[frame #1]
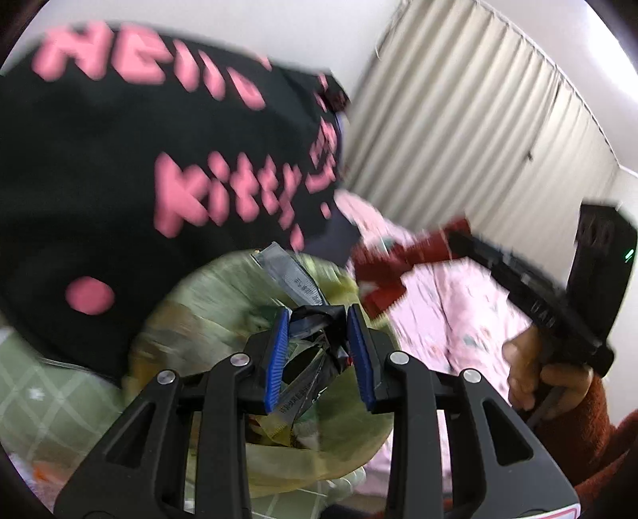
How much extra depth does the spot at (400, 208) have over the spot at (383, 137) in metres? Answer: 0.25 meters
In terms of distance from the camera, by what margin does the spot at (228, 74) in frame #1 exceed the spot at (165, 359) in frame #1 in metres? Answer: 0.06 meters
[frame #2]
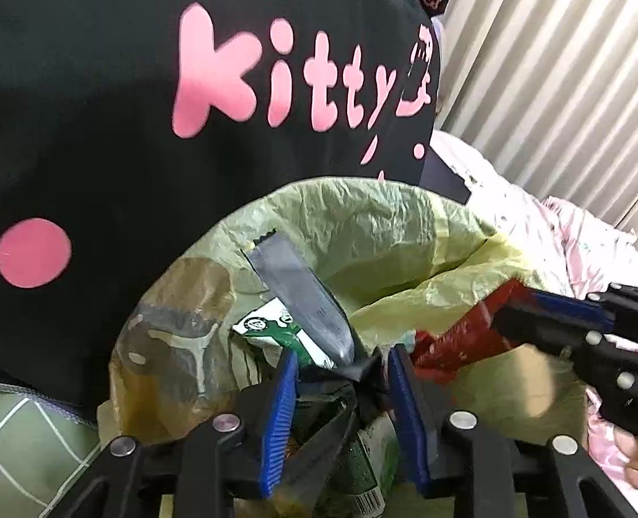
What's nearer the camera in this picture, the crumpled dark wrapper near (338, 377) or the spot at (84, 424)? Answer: The crumpled dark wrapper near (338, 377)
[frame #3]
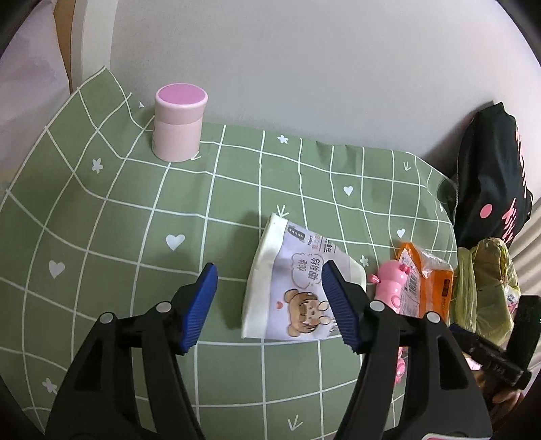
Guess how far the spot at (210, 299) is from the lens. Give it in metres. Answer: 0.10 meters
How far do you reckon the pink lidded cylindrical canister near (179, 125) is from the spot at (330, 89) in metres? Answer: 0.17 meters
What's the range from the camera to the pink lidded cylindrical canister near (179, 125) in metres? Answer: 0.16 meters
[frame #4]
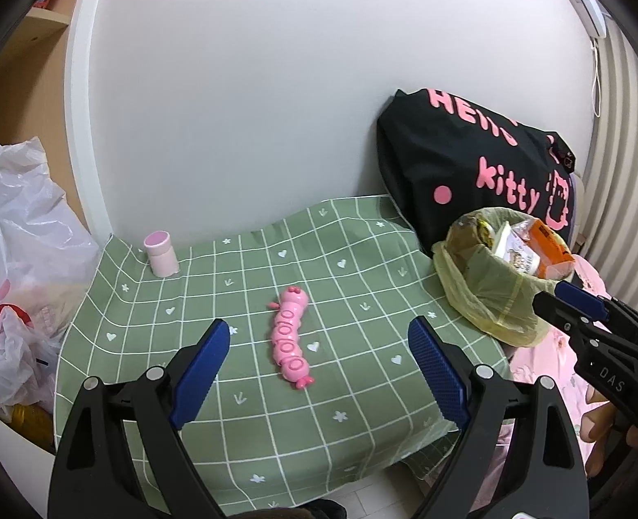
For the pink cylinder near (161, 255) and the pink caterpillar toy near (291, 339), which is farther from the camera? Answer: The pink cylinder
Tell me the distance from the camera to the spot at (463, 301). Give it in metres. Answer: 0.33 meters
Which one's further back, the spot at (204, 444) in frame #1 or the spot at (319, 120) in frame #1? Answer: The spot at (319, 120) in frame #1
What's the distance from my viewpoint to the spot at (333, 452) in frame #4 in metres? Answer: 0.20 meters
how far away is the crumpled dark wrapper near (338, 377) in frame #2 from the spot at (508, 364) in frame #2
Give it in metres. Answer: 0.13 meters
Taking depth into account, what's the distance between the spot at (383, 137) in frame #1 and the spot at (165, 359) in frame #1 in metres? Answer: 1.91 meters
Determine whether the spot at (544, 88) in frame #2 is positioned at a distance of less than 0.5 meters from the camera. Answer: No
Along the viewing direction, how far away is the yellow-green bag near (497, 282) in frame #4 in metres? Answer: 0.29 meters
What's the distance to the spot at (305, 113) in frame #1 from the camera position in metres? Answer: 0.38 meters
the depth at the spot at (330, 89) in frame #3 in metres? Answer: 0.20 meters
